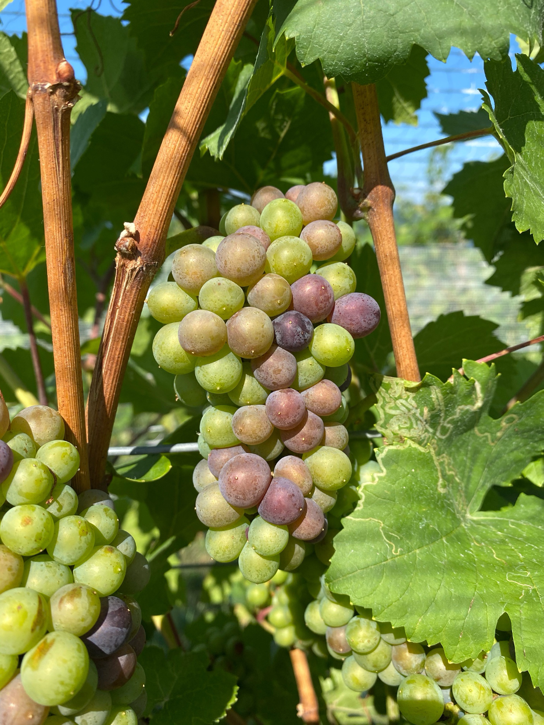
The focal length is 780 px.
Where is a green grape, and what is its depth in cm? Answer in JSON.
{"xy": [102, 570], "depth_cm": 21.5}
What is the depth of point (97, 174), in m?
0.35
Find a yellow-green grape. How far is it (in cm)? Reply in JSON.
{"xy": [170, 302], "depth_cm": 24.8}
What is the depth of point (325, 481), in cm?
24.8
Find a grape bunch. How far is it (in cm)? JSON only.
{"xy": [266, 371], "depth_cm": 24.1}
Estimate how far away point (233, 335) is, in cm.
23.6
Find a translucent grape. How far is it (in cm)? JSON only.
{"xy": [243, 480], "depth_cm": 23.7}
